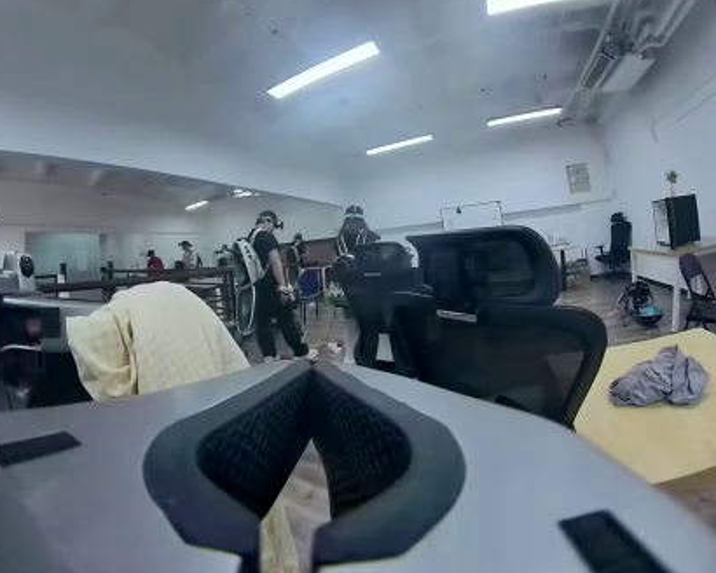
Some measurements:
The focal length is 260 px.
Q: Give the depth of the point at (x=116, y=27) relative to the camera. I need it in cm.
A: It's 121.7 centimetres away.
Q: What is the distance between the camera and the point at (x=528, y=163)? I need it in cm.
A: Approximately 451.1 centimetres.
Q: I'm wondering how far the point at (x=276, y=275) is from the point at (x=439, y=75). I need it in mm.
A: Roughly 3748 millimetres in a straight line.
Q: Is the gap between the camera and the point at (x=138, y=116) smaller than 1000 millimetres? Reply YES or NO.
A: NO.
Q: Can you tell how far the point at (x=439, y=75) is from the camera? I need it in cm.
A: 321.0 centimetres or so.
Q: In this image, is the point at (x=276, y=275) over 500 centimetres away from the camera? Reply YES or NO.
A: NO.
